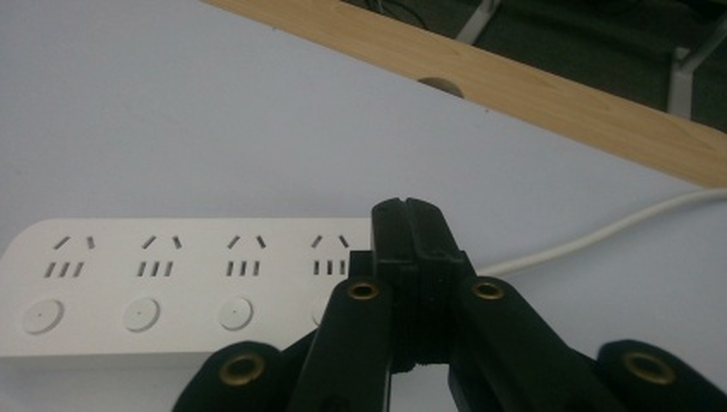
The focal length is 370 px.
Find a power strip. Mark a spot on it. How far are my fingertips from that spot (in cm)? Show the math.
Where the fingertips would meet: pixel (392, 234), depth ≈ 11.2 cm
Power strip: pixel (172, 278), depth ≈ 17.4 cm
Forward = object depth − fingertip depth = 17.4 − 11.2 = 6.2 cm
Right of the fingertips ≈ -9.8 cm
Down from the fingertips ≈ 2.6 cm
Straight-line distance = √(forward² + right² + down²) = √(6.2² + (-9.8)² + 2.6²) = 11.9 cm
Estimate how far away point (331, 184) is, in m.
0.244
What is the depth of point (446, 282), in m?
0.078
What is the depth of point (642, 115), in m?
0.300
